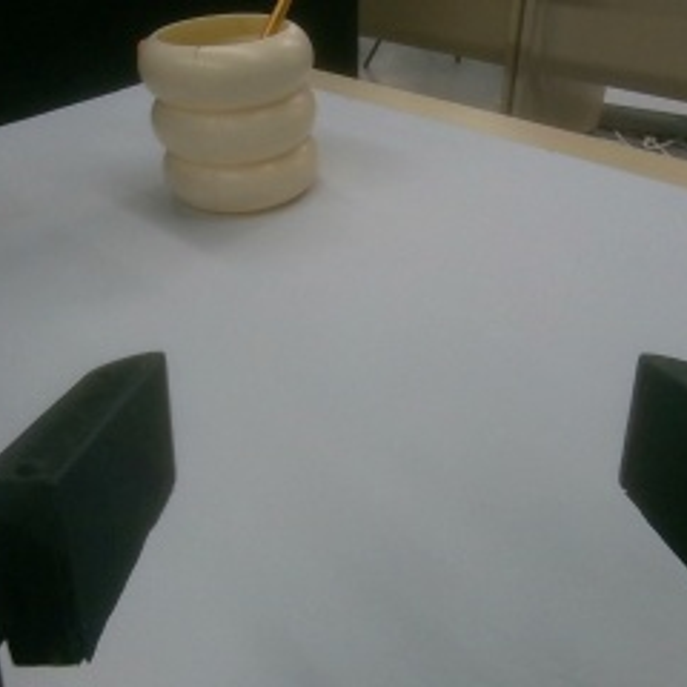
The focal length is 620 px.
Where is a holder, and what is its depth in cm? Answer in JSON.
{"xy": [230, 110], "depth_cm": 34.5}
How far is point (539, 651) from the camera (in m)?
0.179
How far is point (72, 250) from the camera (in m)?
0.363
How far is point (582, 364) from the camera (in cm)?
27.3
